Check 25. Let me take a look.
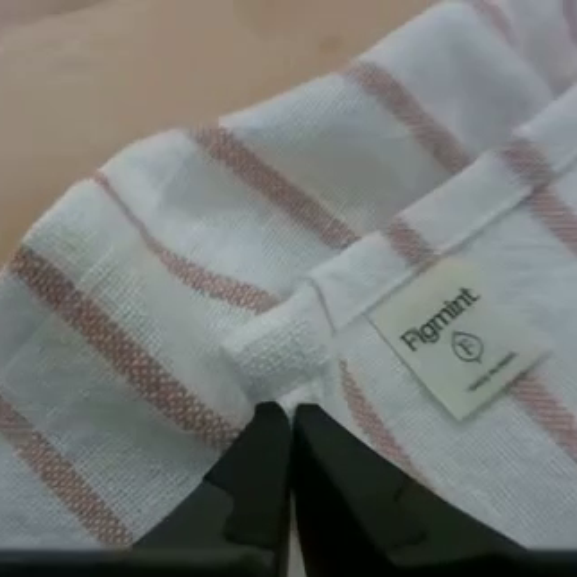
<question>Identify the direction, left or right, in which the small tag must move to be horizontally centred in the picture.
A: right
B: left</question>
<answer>B</answer>
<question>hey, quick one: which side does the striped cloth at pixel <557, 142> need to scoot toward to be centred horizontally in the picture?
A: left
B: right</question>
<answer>A</answer>
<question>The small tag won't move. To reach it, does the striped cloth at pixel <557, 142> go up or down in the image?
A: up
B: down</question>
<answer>B</answer>
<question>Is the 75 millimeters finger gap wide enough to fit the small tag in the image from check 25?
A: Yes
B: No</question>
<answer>A</answer>
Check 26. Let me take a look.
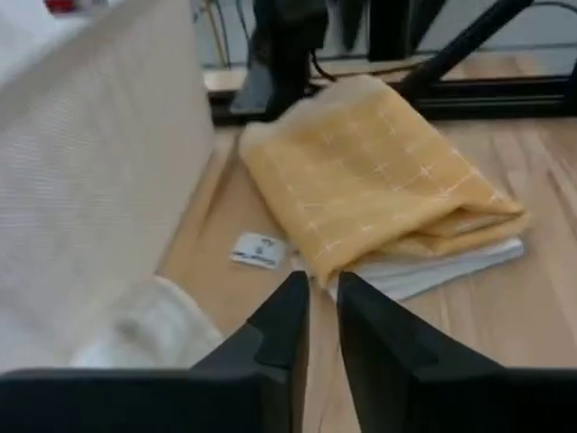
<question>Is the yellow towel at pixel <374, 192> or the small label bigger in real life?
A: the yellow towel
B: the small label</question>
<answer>A</answer>
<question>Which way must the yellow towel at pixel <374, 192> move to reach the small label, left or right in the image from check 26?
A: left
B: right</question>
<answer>A</answer>
